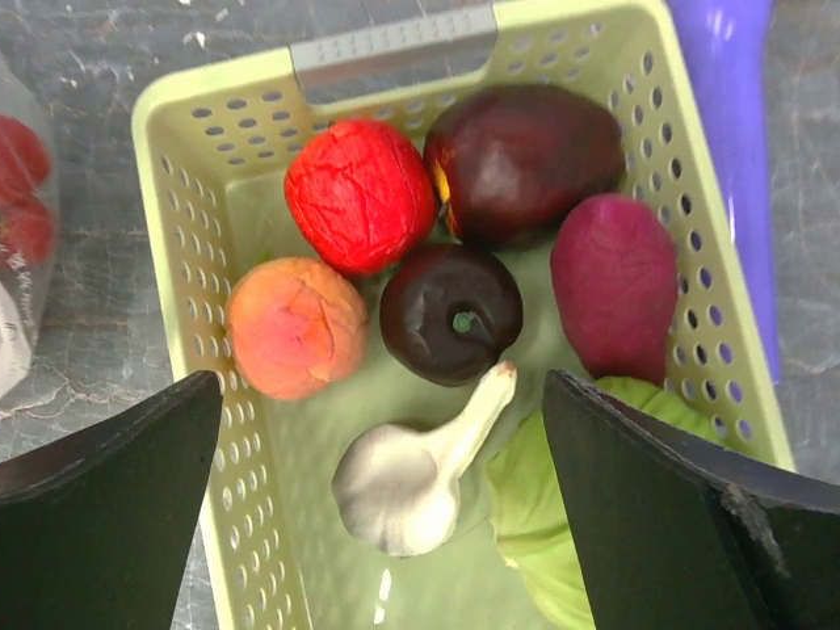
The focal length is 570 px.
> The basket seen at (x=225, y=121) doesn't move. Which direction in the frame, up or down, does the purple sweet potato have to travel to reach it?
Up
> To end up at the red fruit seen at (x=360, y=197), should the purple sweet potato be nudged left or right?
Left
> On screen, must the peach move down or up to reach the basket seen at (x=225, y=121)?
Up
> From this view, does the red fruit seen at (x=360, y=197) appear wider than 10 centimetres?
Nope
